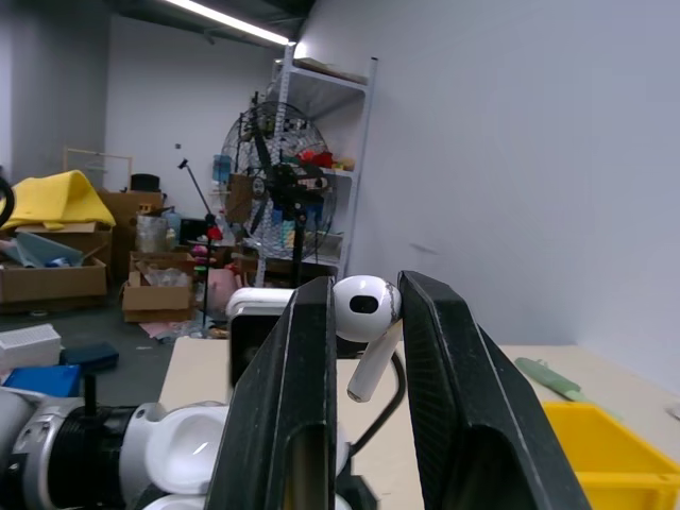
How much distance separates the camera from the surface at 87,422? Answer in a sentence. It's 23.7 cm away.
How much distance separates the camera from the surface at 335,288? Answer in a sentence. It's 10.0 cm away.
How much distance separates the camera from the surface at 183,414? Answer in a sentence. It's 22.6 cm away.
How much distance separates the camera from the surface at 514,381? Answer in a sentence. It's 6.3 cm away.
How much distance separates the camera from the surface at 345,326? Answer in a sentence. It's 9.9 cm away.
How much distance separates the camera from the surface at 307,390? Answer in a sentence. It's 6.0 cm away.
